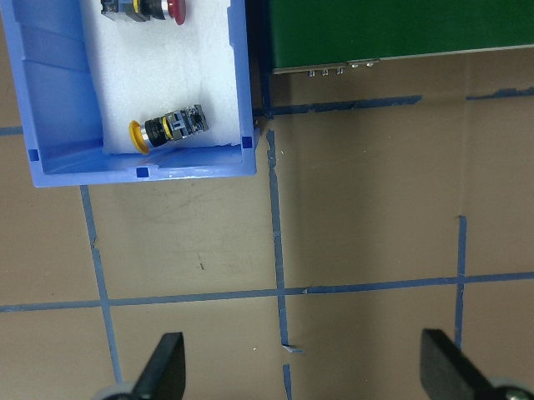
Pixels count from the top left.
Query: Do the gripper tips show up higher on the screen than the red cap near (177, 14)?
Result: No.
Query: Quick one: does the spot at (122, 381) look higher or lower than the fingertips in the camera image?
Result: In the camera image, the spot at (122, 381) appears lower than the fingertips.
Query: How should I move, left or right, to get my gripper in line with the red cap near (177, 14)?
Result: Left!
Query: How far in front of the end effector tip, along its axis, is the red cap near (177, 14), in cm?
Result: Looks like 26.0 centimetres.
